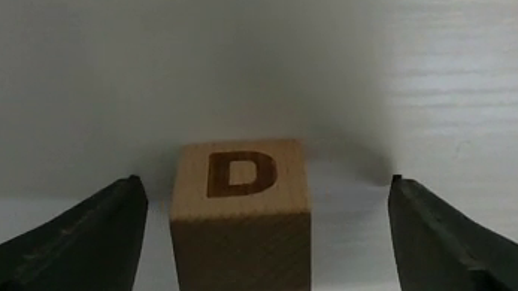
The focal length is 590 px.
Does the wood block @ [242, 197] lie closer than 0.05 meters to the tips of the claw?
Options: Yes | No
Yes
